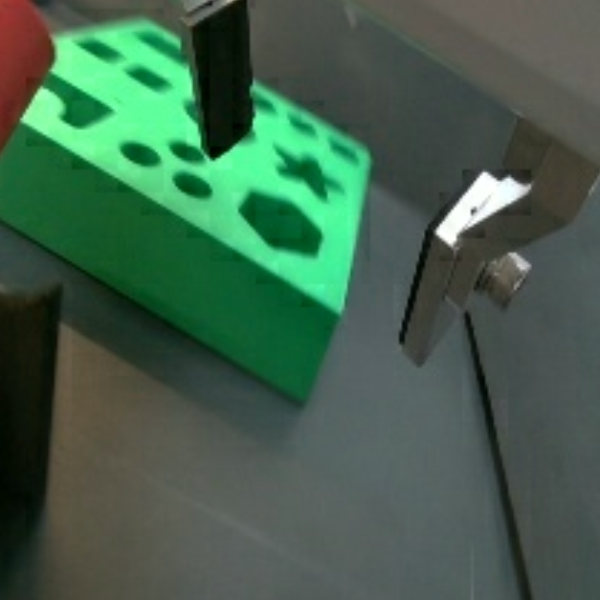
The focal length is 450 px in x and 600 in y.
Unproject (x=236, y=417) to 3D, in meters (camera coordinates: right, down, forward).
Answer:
(-0.031, 0.044, 0.221)

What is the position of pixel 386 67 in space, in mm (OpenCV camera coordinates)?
(94, -190, 491)

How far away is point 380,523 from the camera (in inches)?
8.41

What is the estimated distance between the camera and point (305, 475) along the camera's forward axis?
21.5cm

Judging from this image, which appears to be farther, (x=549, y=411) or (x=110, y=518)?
(x=549, y=411)

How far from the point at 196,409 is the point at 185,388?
0.42 inches

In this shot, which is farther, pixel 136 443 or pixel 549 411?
pixel 549 411

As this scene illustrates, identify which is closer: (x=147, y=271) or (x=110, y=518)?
(x=110, y=518)

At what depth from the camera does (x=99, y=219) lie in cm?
22.9

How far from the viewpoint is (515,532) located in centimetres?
24.4

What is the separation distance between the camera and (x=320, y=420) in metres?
0.243

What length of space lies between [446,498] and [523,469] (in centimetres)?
5.3

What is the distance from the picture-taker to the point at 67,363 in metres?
0.202

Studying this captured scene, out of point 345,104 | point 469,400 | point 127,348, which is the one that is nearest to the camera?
point 127,348

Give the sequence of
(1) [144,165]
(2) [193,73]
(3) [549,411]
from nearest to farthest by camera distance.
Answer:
(2) [193,73] → (1) [144,165] → (3) [549,411]

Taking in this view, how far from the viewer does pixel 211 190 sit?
0.818ft

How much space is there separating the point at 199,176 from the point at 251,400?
0.099 metres

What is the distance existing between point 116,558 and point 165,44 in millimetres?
344

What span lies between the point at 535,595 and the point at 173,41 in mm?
407

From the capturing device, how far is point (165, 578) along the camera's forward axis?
0.160 meters

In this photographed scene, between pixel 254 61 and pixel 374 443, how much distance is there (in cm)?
37.3

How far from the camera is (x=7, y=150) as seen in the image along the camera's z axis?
0.738 ft

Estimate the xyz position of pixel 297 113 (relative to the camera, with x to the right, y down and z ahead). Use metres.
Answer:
(-0.003, -0.126, 0.403)
